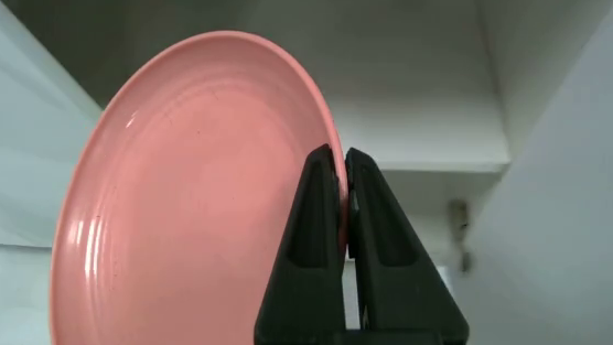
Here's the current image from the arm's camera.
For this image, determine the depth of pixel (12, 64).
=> About 24.4 cm.
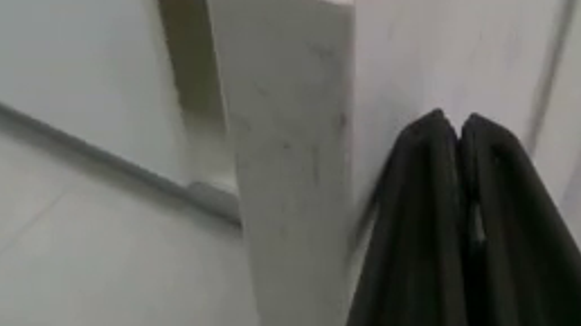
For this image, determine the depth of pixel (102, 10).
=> About 80.6 cm.
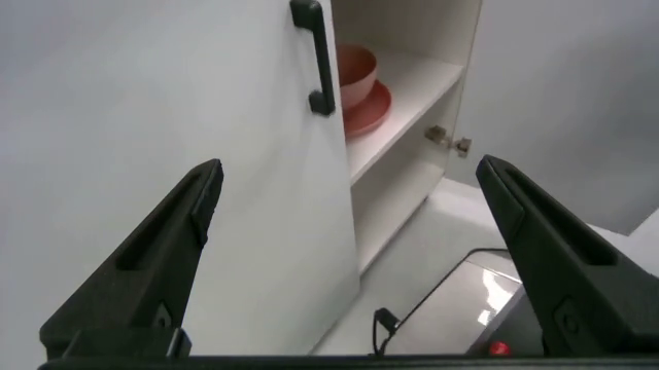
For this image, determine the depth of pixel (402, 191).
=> About 82.4 cm.
